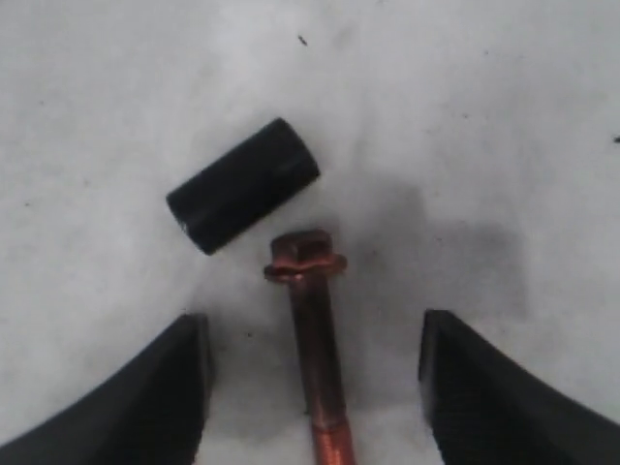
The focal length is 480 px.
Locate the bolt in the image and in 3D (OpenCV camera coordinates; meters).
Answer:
[320,372], at (0.002, 0.039, 0.115)

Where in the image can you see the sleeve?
[243,185]

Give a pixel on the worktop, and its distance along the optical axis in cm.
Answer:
(504, 108), 12.9 cm

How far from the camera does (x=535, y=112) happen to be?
13.0 centimetres

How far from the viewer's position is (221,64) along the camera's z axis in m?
0.120

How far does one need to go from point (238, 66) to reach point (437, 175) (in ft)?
0.193

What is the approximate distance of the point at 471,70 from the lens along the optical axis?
12.7 centimetres

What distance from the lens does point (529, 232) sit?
0.131 m

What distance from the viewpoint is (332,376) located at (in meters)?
0.116

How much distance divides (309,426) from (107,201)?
78 mm

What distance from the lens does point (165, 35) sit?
0.119 metres

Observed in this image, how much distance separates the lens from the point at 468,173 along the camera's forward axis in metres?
0.128

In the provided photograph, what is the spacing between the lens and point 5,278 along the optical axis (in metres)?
0.116

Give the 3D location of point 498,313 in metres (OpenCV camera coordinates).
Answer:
(0.051, 0.028, 0.131)

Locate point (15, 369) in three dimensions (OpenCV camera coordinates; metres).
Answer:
(-0.072, 0.038, 0.117)

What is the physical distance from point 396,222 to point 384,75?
39 mm

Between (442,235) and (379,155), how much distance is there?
0.027m
